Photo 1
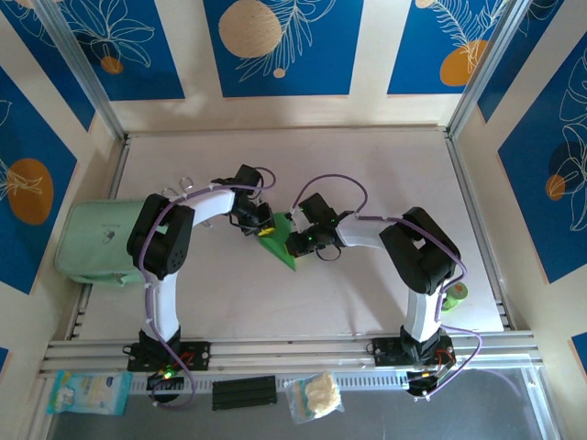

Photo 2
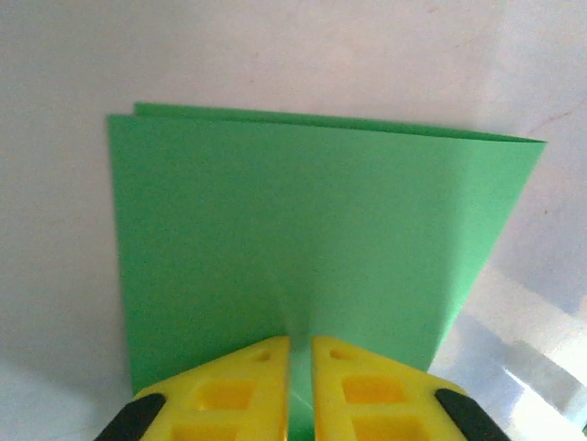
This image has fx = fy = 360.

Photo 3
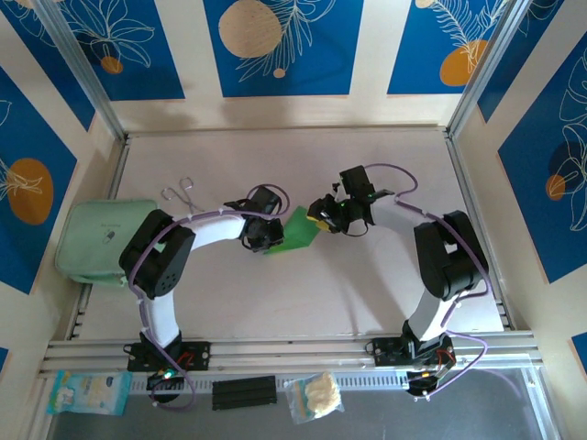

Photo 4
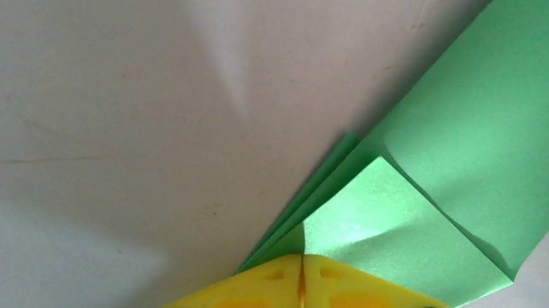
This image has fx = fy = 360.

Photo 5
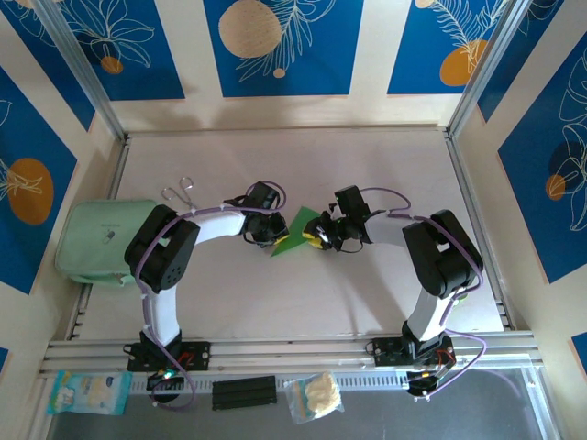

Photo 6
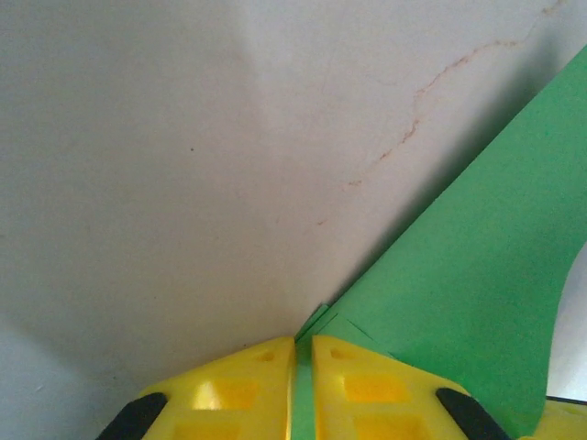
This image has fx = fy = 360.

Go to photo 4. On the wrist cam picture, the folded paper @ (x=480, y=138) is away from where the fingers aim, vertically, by 1.1 inches up.
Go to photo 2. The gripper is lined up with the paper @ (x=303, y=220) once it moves 0.0 inches to the right and 1.5 inches up.
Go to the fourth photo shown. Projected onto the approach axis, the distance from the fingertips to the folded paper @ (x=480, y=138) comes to 0.9 inches.
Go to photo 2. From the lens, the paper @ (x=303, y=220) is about 3.1 inches away.
